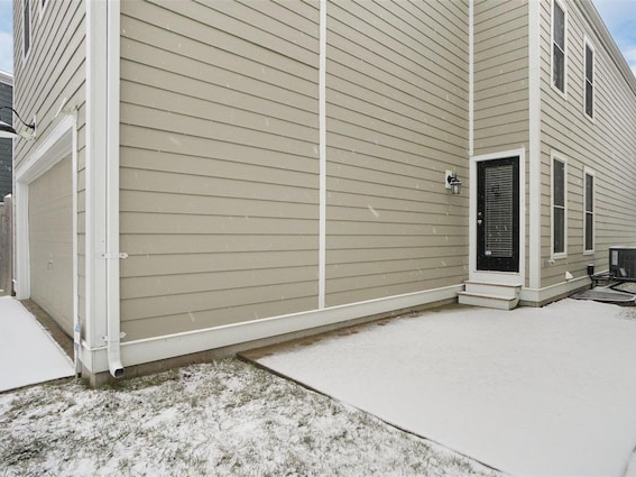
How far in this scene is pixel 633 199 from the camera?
32.8ft

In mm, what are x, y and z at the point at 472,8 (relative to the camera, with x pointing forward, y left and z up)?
(5793, -2389, 3546)

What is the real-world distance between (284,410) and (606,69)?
962 centimetres

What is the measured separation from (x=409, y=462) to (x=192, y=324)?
186 cm

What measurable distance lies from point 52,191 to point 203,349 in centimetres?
280

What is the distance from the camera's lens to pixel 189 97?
2868 mm

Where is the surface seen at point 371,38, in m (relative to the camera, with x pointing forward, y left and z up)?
(4.33, -0.62, 2.27)

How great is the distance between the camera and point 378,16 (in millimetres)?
4411

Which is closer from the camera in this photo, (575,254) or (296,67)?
(296,67)

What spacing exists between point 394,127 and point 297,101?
1.52 meters

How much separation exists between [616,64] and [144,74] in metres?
10.3

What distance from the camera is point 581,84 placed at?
6.54 metres

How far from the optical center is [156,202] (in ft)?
8.91

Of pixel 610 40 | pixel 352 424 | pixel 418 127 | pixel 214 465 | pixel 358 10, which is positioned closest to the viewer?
pixel 214 465

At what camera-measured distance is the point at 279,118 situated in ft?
11.2

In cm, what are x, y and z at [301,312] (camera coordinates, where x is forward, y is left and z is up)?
(359, 15, -69)

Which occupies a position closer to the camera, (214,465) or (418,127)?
(214,465)

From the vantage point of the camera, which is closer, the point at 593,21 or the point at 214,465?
the point at 214,465

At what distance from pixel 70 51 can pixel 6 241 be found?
15.8 feet

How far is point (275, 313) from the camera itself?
3.39 metres

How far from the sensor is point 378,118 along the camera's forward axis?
4403mm

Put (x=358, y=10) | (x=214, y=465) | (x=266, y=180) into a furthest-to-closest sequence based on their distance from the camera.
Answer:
(x=358, y=10) → (x=266, y=180) → (x=214, y=465)

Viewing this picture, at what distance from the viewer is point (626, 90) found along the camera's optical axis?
9403 mm
